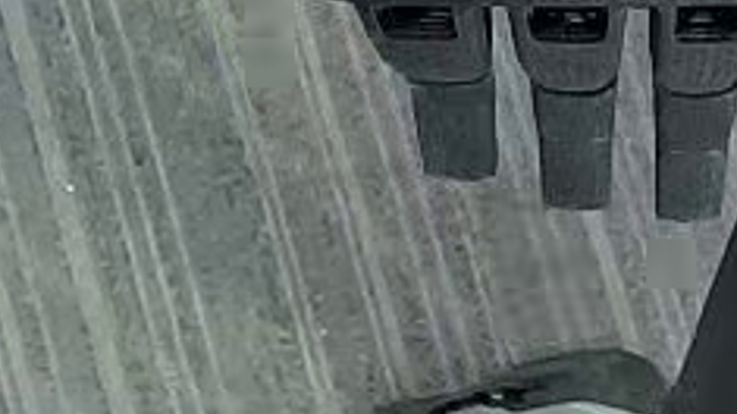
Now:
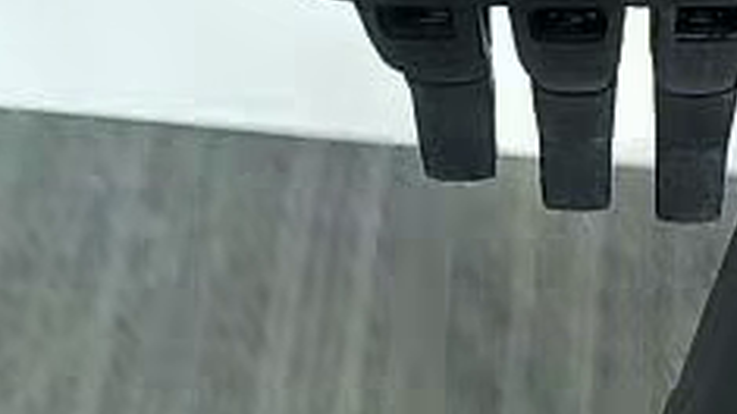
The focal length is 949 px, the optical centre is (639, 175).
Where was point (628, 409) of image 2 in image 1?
[385, 121]
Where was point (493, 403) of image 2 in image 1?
[238, 155]
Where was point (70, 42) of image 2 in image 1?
out of view
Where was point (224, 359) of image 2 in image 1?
out of view
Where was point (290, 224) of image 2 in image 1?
out of view
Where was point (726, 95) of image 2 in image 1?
on the gripper
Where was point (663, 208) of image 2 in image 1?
on the gripper
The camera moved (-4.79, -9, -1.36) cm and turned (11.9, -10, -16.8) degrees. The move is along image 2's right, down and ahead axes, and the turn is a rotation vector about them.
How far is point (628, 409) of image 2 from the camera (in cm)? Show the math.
Match in image 1: (385, 121)
Lens distortion: small
Without the rotation = (385, 121) rotated by (-11.9, 10, 16.8) degrees = (551, 270)
Shift in y = 270 − 409 = -139 px
Pixels from centre = 270 − 175 = 95 px
Depth = (focal length × move down − pixels from centre × move ahead) / shift = (949 × (-9) − 95 × (-1.36)) / (-139) = (-8541 − (-129.2)) / (-139) = -8411.8 / (-139) = 60.5 cm
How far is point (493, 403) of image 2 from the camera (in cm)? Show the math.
Match in image 1: (238, 155)
Lens distortion: small
Without the rotation = (238, 155) rotated by (-11.9, 10, 16.8) degrees = (412, 260)
Shift in y = 260 − 403 = -143 px
Pixels from centre = 260 − 175 = 85 px
Depth = (focal length × move down − pixels from centre × move ahead) / shift = (949 × (-9) − 85 × (-1.36)) / (-143) = (-8541 − (-115.6)) / (-143) = -8425.4 / (-143) = 58.9 cm
